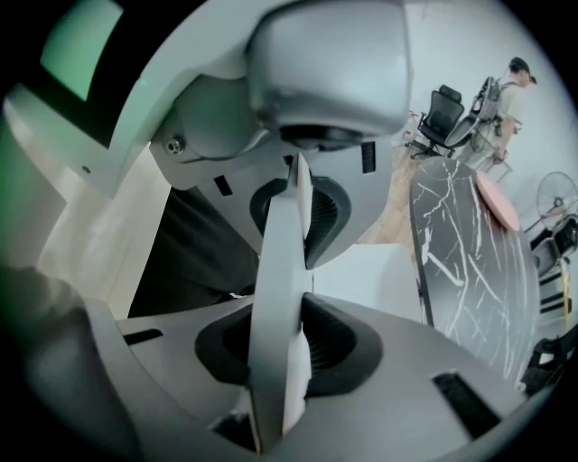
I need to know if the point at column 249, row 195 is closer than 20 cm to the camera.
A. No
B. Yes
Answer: B. Yes
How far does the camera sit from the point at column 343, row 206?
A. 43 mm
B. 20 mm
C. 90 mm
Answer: C. 90 mm
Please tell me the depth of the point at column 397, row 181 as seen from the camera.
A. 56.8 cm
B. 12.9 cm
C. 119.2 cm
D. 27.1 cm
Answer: C. 119.2 cm
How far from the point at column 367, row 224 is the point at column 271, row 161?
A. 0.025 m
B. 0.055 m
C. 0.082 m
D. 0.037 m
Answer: C. 0.082 m
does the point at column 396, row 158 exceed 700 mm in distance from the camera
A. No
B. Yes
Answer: B. Yes
